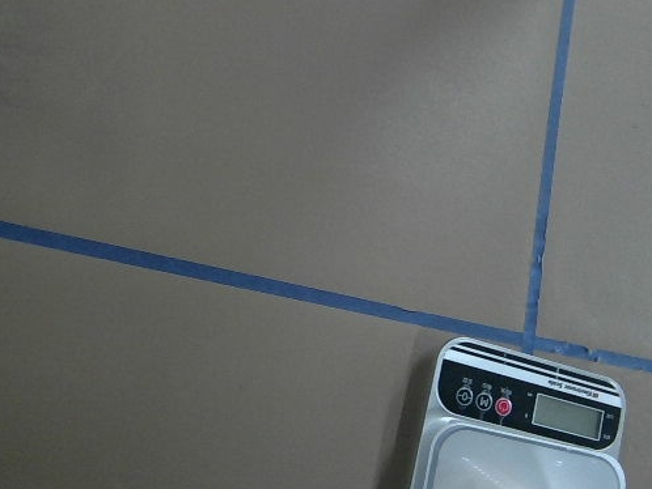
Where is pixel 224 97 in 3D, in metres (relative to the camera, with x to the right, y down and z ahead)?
(-0.068, -0.098, 0.410)

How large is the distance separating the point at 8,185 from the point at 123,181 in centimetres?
6.7

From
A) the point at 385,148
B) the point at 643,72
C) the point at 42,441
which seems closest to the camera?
the point at 42,441

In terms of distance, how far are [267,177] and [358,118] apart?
0.257 ft

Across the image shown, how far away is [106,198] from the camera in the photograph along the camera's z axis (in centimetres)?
38.2

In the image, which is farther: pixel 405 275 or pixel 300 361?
pixel 405 275

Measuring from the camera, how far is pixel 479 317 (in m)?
0.436

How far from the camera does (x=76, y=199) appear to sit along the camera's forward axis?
0.377 m

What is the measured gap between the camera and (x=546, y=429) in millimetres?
417

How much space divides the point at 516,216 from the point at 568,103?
0.102 m

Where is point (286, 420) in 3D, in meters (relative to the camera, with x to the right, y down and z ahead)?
(-0.026, 0.114, 0.391)

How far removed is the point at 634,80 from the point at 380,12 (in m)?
0.217

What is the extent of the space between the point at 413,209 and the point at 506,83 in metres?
0.126

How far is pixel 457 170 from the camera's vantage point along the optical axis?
1.464 ft

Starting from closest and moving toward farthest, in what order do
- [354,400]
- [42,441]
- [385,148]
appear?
[42,441], [354,400], [385,148]

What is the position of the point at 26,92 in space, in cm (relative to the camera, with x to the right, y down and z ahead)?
(-18.6, -9.5, 37.8)

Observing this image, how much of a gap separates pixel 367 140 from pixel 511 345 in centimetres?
18.0

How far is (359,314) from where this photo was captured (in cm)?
41.3

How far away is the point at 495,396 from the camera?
1.348ft

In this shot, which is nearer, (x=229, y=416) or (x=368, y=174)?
(x=229, y=416)

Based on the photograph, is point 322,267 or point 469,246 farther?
point 469,246

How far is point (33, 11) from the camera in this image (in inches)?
15.19

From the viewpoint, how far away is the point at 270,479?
0.384 metres
